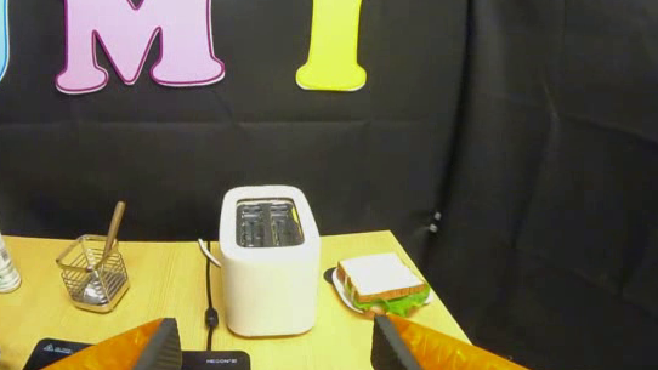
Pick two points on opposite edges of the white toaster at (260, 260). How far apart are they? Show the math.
Physical span ≈ 11.4 cm
Edge pixels: (223, 262), (320, 259)
Apparent span = √((320 − 223)² + (262 − 259)²) = 97 px
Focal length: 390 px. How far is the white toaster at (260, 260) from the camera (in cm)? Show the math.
Depth = focal length × physical span ÷ apparent span = 390 × 11.4 ÷ 97 = 45.8 cm
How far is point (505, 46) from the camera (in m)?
0.787
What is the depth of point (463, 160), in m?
0.936
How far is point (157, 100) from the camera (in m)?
0.798
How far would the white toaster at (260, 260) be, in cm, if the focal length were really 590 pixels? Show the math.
Depth = focal length × physical span ÷ apparent span = 590 × 11.4 ÷ 97 = 69.3 cm
